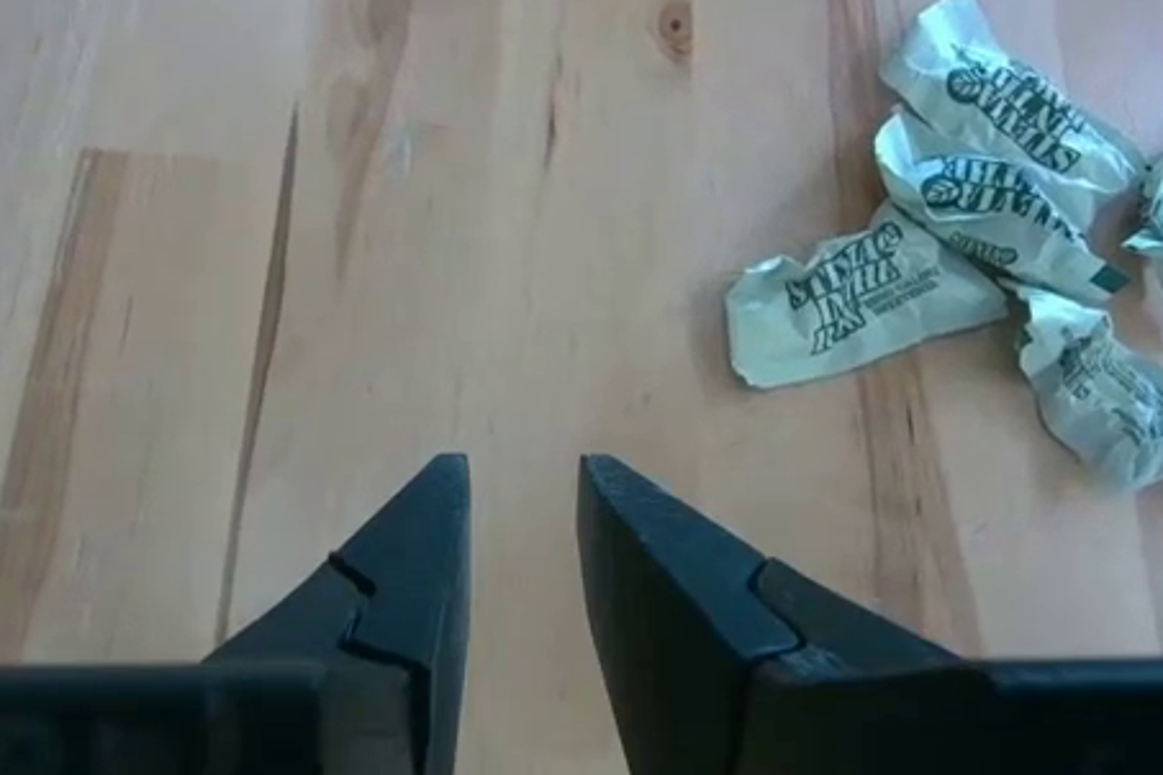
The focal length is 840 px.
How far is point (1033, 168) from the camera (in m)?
0.176
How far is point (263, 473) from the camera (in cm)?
15.8
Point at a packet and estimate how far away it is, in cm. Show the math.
Location: (830, 311)
Opposite edges: (836, 239), (877, 358)
Apparent span = sqrt((877 - 836)^2 + (358 - 239)^2) = 126 px
Real span ≈ 2.5 cm
Depth = focal length * real span / apparent span = 840 * 2.5 / 126 = 16.7 cm
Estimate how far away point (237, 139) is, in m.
0.178
